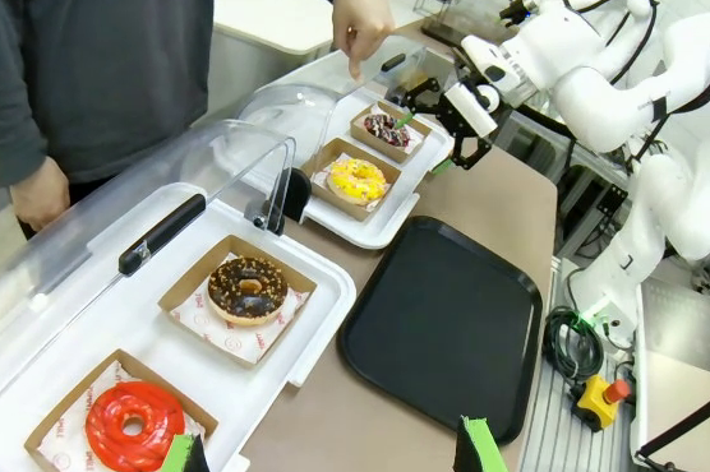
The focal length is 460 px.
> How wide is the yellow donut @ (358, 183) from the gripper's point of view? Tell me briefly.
The width of the yellow donut @ (358, 183) is 0.092 meters.
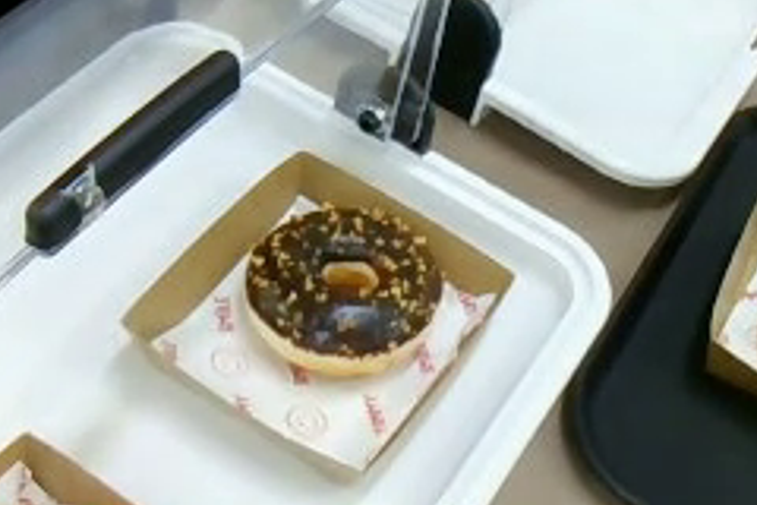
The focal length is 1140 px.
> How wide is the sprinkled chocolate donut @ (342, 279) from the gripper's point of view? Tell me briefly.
The width of the sprinkled chocolate donut @ (342, 279) is 0.092 meters.
